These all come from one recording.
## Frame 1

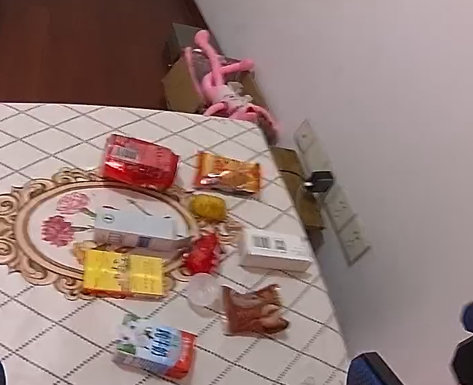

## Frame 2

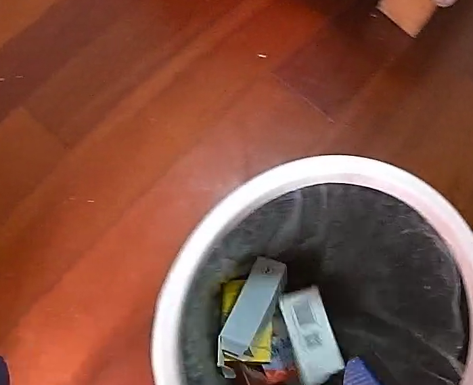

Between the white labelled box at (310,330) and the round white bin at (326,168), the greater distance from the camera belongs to the white labelled box.
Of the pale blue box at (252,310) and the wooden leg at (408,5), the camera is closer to the pale blue box.
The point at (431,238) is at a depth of 0.29 metres.
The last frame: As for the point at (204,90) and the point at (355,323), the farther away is the point at (204,90).
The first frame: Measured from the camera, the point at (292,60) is 1.29 metres away.
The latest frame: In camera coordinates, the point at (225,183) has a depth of 0.56 metres.
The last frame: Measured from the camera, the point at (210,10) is 0.64 metres away.
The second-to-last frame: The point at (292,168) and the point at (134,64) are 0.83 metres apart.
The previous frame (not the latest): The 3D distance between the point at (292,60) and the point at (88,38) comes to 0.89 metres.
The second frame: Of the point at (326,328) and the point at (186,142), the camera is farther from the point at (186,142).
